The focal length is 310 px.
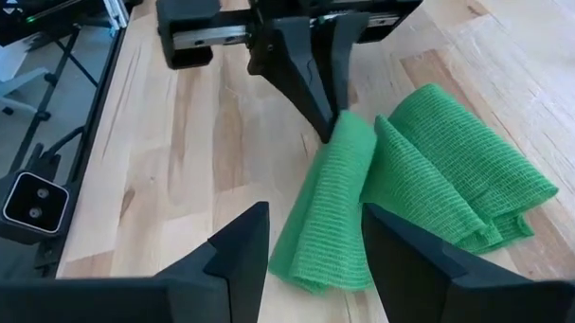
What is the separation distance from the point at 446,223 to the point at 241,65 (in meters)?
0.247

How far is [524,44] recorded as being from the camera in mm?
233

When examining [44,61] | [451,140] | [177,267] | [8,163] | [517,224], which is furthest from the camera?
[44,61]

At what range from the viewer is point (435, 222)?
6.43 inches

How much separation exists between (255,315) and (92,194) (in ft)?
0.859

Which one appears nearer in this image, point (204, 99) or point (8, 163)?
point (204, 99)

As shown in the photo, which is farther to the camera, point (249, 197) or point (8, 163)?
point (8, 163)

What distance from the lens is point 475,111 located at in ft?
0.706

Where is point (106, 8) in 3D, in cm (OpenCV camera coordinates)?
(-27.7, -23.3, 46.5)

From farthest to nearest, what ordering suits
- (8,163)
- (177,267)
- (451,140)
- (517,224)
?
(8,163)
(451,140)
(517,224)
(177,267)

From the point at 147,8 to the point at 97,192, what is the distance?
1.053ft

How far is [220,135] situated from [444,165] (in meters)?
0.182

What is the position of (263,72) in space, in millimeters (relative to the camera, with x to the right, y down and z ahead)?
(-17, -64, 219)

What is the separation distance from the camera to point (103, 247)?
244 mm

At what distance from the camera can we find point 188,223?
0.768 ft

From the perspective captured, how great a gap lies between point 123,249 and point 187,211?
0.058 meters

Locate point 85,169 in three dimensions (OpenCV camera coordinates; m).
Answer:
(-0.201, 0.008, 0.303)

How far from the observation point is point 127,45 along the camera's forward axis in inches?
16.39

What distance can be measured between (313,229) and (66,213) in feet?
0.756

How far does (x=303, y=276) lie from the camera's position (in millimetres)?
156

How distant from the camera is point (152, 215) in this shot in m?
0.248

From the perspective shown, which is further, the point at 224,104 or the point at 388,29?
the point at 224,104

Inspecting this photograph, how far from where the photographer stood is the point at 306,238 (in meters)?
0.164
